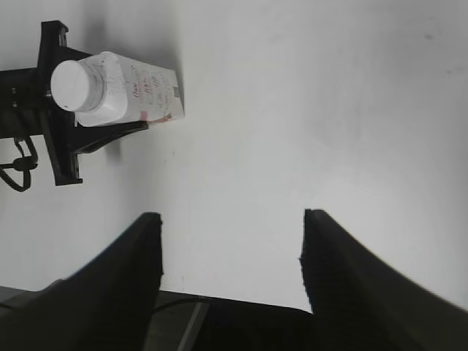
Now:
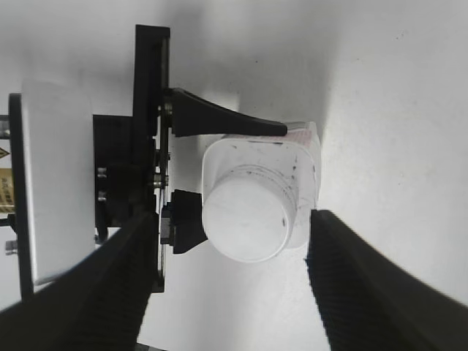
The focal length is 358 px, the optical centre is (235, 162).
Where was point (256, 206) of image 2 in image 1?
[67, 71]
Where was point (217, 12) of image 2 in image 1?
[110, 22]
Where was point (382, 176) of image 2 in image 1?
[221, 99]
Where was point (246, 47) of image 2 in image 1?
[128, 38]
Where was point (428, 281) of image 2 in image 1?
[273, 170]
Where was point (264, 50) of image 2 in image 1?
[138, 37]
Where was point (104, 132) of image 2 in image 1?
[19, 74]
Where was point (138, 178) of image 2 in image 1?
[33, 92]
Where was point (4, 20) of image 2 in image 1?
[5, 62]
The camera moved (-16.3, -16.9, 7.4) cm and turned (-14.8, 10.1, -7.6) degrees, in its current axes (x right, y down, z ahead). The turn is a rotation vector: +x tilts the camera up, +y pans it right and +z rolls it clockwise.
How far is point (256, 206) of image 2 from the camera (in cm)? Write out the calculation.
Same point in image 1: (67, 71)
Lens distortion: small
With the camera's turn undone = (67, 71) rotated by (14.8, -10.1, 7.6) degrees = (-22, -88)
Parallax in y = -88 − 206 = -294 px
Pixels from centre = -88 − 162 = -250 px
Depth = (focal length × move down − pixels from centre × move ahead) ÷ parallax = (358 × (-16.9) − (-250) × 7.4) ÷ (-294) = (-6050.2 − (-1850)) ÷ (-294) = -4200.2 ÷ (-294) = 14.3 cm
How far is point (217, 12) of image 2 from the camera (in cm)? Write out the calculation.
Same point in image 1: (110, 22)
Lens distortion: small
With the camera's turn undone = (110, 22) rotated by (14.8, -10.1, 7.6) degrees = (37, -145)
Parallax in x = 37 − 217 = -180 px
Pixels from centre = 37 − 235 = -198 px
Depth = (focal length × move right − pixels from centre × move ahead) ÷ parallax = (358 × (-16.3) − (-198) × 7.4) ÷ (-180) = (-5835.4 − (-1465.2)) ÷ (-180) = -4370.2 ÷ (-180) = 24.3 cm
